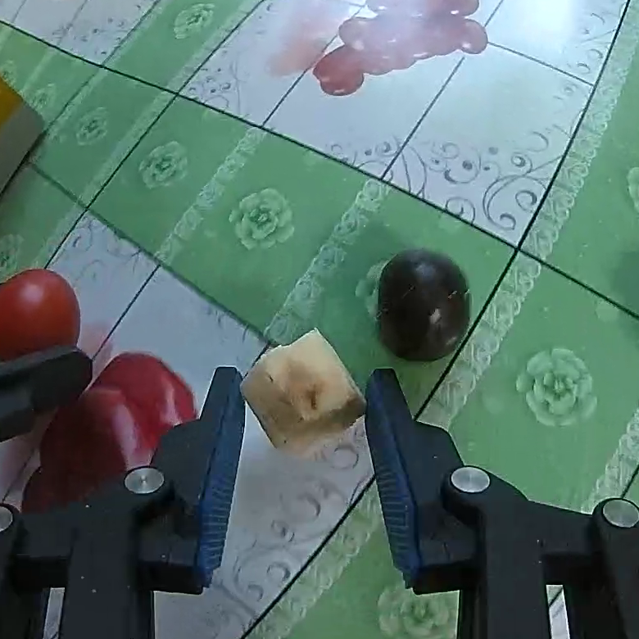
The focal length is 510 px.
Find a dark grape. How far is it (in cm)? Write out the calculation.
Pixel: (423, 303)
Endpoints: (420, 362), (425, 249)
Size in pixels = √((425 − 420)² + (362 − 249)²) = 113 px
True size ≈ 2.8 cm
Distance = focal length × true size / size in pixels = 510 × 2.8 / 113 = 12.6 cm
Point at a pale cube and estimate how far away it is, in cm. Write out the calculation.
Pixel: (304, 399)
Endpoints: (273, 348), (328, 436)
Size in pixels = √((328 − 273)² + (436 − 348)²) = 104 px
True size ≈ 2.4 cm
Distance = focal length × true size / size in pixels = 510 × 2.4 / 104 = 11.8 cm
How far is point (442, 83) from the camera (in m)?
0.16
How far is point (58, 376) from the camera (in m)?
0.12
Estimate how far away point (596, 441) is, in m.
0.11
